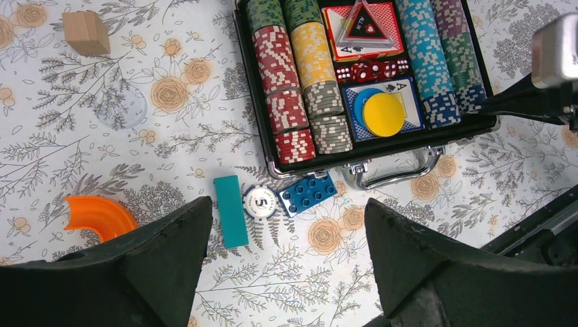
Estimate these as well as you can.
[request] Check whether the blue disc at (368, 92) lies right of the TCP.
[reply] Yes
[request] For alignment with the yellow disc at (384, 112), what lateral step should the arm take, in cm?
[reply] That's 10.7 centimetres right.
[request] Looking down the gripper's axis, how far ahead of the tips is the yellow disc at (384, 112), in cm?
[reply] I'd say 17.6 centimetres.
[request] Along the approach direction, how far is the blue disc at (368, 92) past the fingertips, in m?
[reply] Roughly 0.197 metres ahead of the tips.
